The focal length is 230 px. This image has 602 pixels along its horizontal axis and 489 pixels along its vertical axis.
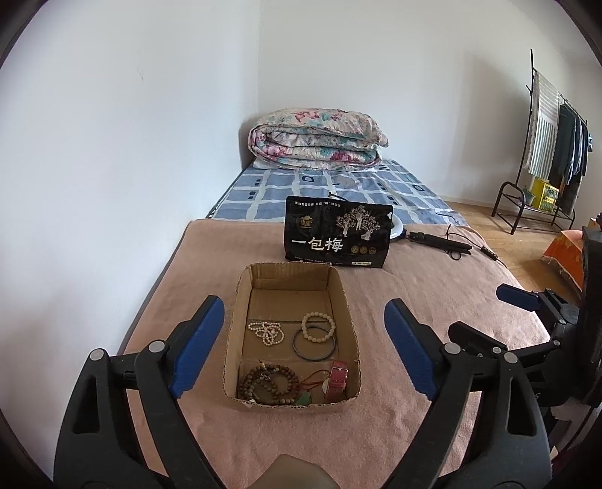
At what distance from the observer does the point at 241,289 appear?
1.250ft

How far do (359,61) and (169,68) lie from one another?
139.9 cm

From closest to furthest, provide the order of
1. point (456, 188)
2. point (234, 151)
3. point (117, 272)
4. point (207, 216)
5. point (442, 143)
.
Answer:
point (117, 272) → point (207, 216) → point (234, 151) → point (442, 143) → point (456, 188)

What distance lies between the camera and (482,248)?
58.6 cm

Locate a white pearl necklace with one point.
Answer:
[265, 333]

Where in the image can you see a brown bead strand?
(268, 383)

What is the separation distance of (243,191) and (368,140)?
69.5cm

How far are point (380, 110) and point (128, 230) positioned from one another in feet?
5.522

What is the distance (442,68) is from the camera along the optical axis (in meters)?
1.193

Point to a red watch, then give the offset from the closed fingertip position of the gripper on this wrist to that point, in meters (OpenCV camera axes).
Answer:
[337,379], offset (0.043, 0.139, 0.112)

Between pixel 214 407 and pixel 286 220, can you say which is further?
pixel 286 220

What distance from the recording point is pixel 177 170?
532 millimetres

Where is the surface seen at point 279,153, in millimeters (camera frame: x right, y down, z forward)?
(-116, -428, 1134)

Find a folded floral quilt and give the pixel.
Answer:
[316,141]

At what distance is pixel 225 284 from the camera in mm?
457

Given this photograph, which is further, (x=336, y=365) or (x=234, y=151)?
(x=234, y=151)

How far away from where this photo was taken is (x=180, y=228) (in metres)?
0.577

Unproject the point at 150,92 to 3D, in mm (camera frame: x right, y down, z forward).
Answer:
(-325, -311, 345)

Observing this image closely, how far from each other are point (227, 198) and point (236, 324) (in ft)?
2.130

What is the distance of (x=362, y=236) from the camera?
499 mm

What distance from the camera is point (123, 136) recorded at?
30.5cm

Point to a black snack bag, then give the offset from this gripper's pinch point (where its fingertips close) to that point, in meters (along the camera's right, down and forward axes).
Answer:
(338, 236), offset (0.080, -0.036, 0.374)

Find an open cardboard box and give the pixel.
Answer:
(346, 296)
